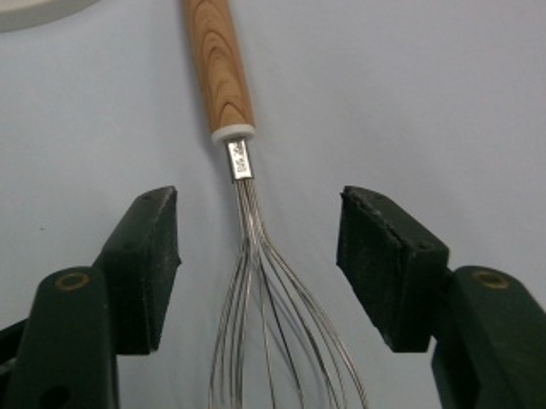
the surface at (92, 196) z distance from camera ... 6.4 in
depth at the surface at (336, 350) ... 6.9 in
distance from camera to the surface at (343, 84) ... 8.2 in
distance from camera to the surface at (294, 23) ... 8.2 in
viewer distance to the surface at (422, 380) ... 7.2 in
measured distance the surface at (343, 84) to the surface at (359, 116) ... 0.8 in
